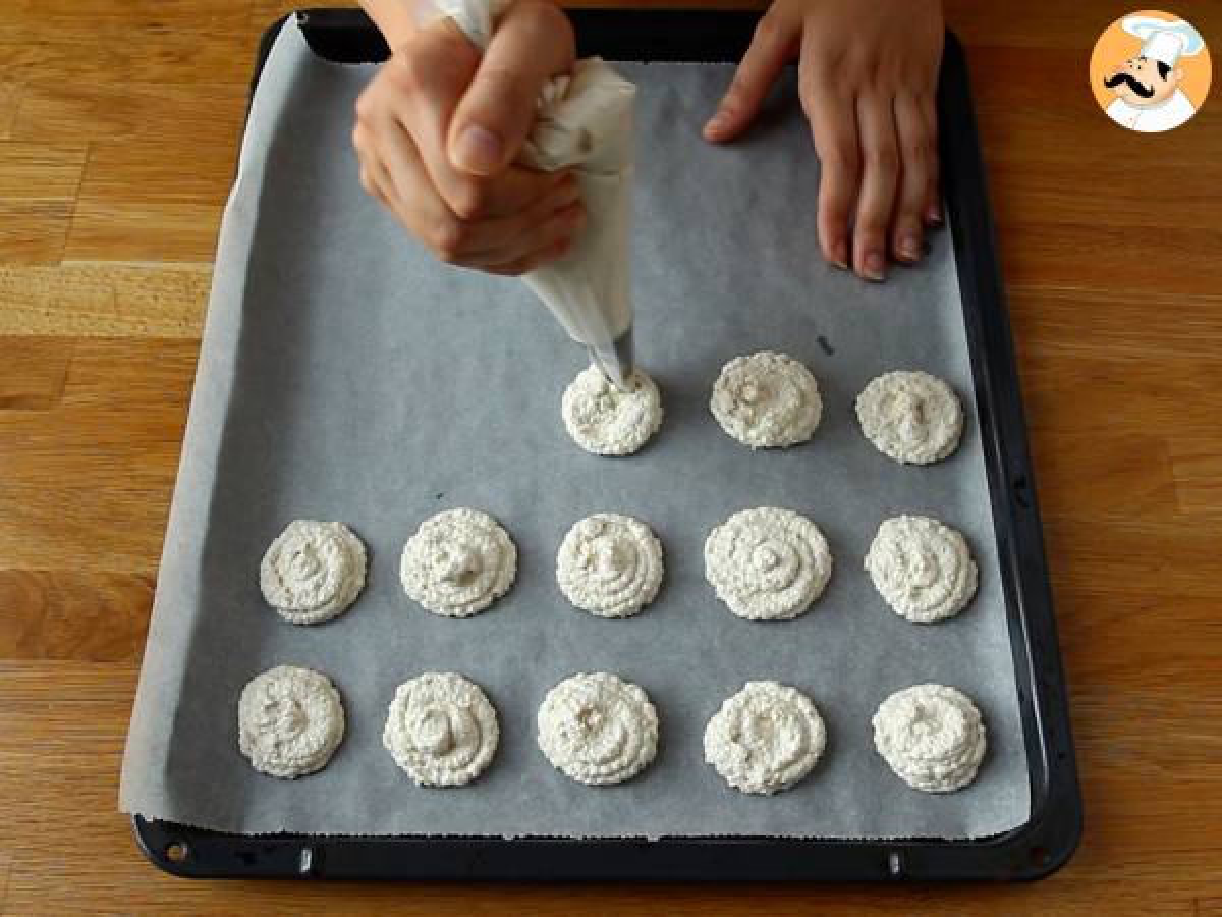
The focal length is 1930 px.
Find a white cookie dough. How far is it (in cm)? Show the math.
Position in the image: (766, 563)
Edges: (705, 557), (829, 569)
Size in pixels = sqrt((829 - 705)^2 + (569 - 557)^2) = 125 px
Actual size ≈ 5.4 cm
Distance = focal length * actual size / size in pixels = 1930 * 5.4 / 125 = 83.4 cm
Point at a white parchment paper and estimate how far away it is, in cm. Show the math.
Position in the image: (487, 433)
Edges: (188, 439), (994, 561)
Size in pixels = sqrt((994 - 188)^2 + (561 - 439)^2) = 815 px
Actual size ≈ 36.7 cm
Distance = focal length * actual size / size in pixels = 1930 * 36.7 / 815 = 86.9 cm
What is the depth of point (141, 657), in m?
0.837
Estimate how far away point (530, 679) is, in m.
0.832
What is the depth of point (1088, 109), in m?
0.932
